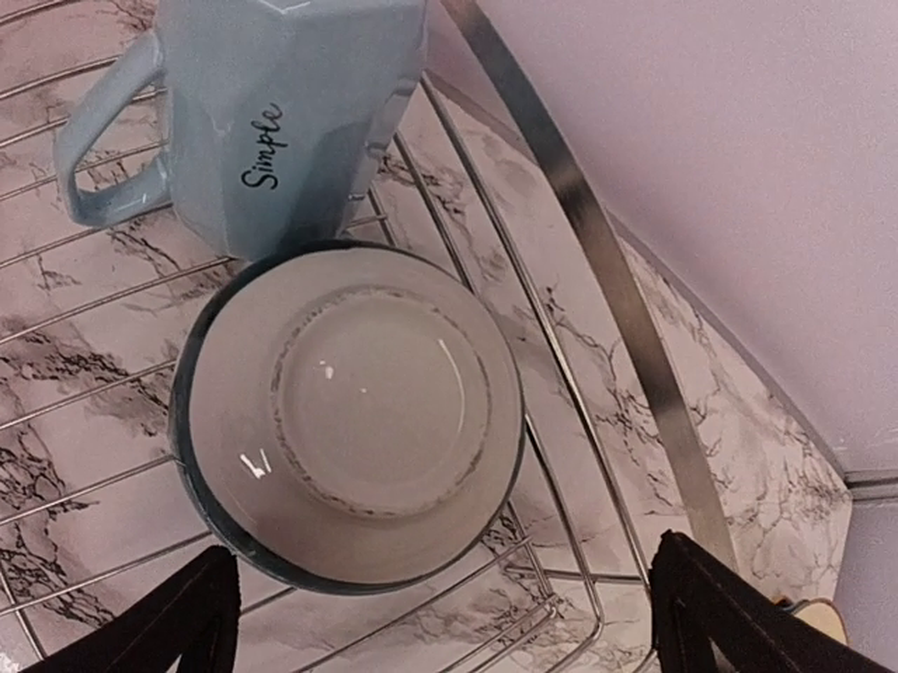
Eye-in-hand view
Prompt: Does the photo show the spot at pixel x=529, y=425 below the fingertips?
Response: No.

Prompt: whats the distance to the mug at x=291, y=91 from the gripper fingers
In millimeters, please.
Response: It measures 109 millimeters.

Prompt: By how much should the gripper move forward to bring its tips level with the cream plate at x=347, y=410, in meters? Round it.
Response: 0.03 meters more.

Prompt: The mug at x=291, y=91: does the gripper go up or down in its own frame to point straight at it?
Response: Shift up.

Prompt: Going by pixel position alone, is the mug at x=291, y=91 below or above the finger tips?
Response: In the image, the mug at x=291, y=91 is above the finger tips.

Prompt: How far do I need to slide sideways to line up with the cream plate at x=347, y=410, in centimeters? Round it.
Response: Approximately 2 centimeters to the left.

